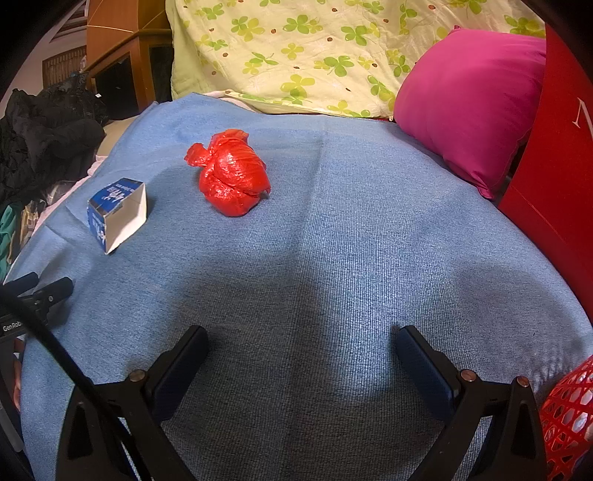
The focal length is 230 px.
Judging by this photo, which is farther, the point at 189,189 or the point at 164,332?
the point at 189,189

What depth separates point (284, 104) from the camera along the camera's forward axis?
0.511 meters

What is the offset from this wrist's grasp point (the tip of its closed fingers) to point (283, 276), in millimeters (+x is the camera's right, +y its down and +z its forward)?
(-11, -28, 6)

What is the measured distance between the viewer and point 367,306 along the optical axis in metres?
0.120

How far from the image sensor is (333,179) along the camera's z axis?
0.210 metres

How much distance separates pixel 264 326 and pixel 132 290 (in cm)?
10.6

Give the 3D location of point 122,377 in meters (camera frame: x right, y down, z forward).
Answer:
(-0.103, 0.068, 0.089)

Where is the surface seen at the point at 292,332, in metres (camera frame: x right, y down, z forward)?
(-0.004, 0.036, 0.112)

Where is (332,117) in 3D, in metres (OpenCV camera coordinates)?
(0.077, -0.342, 0.459)

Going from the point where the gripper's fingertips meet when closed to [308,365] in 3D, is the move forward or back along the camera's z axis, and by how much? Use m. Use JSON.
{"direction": "back", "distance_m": 0.029}

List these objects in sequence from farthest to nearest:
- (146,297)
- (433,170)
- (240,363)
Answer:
(433,170)
(146,297)
(240,363)

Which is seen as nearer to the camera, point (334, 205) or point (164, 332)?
point (164, 332)

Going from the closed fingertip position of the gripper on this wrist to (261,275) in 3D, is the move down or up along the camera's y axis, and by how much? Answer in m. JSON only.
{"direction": "up", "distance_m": 0.028}

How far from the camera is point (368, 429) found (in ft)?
0.257

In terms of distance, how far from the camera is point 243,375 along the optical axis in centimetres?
9.7

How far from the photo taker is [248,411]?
0.085m

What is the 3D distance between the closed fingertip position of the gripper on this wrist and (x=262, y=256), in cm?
5.0

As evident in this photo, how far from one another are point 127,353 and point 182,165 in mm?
267

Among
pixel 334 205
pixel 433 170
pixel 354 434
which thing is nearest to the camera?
pixel 354 434

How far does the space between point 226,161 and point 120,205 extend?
0.381 feet

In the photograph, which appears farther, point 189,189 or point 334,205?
point 189,189

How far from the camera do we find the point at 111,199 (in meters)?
0.164

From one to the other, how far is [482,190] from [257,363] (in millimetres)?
317

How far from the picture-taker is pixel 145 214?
0.191m

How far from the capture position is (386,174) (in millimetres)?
223

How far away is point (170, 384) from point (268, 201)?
159 millimetres

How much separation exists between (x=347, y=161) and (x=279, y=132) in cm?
16.0
